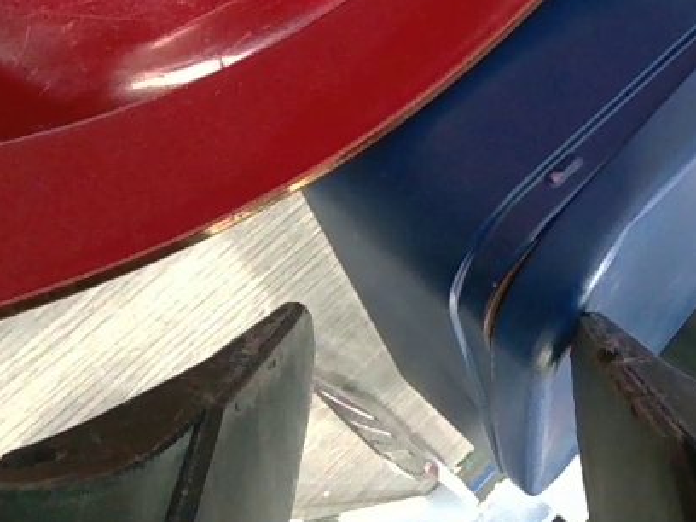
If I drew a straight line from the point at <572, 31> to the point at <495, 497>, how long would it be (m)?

Close to 0.482 metres.

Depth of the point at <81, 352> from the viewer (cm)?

Depth: 16.2 centimetres.

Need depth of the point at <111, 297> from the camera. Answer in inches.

6.2 inches from the camera.

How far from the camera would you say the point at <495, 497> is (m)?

That's 0.561 metres.

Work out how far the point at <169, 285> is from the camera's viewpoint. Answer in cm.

16.7 centimetres from the camera.

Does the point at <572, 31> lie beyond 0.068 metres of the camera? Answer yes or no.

yes

